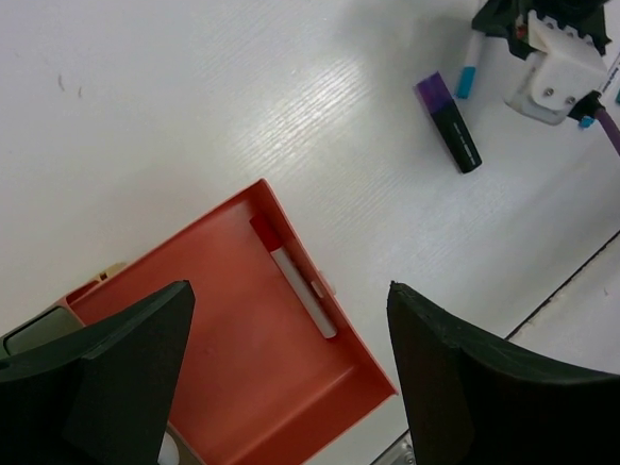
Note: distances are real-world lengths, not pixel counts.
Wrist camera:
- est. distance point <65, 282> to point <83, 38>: 21.2 cm
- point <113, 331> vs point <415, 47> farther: point <415, 47>
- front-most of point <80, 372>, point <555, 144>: point <80, 372>
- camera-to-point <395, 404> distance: 44.4 cm
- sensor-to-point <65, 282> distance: 36.5 cm
